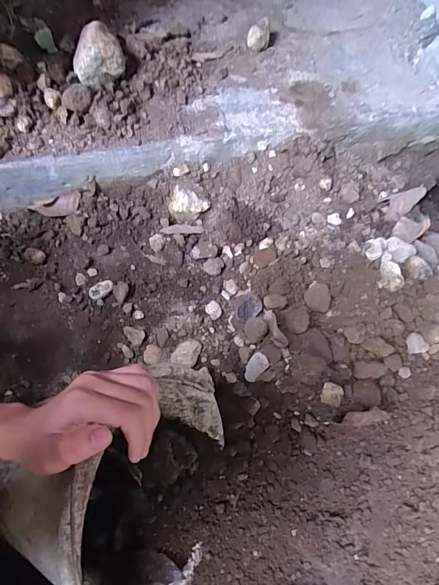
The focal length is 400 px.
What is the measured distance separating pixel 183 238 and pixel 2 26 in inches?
16.33

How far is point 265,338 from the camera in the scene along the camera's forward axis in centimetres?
51.5

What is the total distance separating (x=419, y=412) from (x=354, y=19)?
0.664m

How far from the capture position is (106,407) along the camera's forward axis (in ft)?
0.882

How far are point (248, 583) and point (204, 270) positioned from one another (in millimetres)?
399

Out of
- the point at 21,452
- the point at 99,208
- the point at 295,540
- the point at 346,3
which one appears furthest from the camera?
the point at 346,3

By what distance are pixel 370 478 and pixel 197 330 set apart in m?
0.289

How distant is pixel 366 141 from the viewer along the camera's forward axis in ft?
2.237

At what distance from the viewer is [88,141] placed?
56.5 cm

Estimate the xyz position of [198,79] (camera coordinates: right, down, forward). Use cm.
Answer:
(-3.6, -31.1, 64.9)

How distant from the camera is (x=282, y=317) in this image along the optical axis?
0.554 m

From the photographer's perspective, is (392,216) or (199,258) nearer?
(199,258)

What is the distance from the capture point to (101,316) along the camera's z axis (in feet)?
1.795

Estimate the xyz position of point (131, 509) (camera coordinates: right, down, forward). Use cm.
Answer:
(-9.7, 24.0, 39.9)

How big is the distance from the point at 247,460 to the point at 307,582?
0.165 m

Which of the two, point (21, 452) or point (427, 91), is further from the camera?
point (427, 91)

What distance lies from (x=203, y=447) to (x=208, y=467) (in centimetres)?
2.4

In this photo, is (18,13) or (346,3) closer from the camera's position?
(18,13)

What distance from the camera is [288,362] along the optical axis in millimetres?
510

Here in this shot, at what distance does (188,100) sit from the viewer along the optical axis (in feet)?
2.060

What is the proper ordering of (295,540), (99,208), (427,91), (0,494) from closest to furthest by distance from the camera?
(0,494), (295,540), (99,208), (427,91)

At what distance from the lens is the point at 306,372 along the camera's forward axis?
1.610ft

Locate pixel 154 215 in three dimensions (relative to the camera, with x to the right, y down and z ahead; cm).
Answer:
(-10.1, -10.9, 61.2)
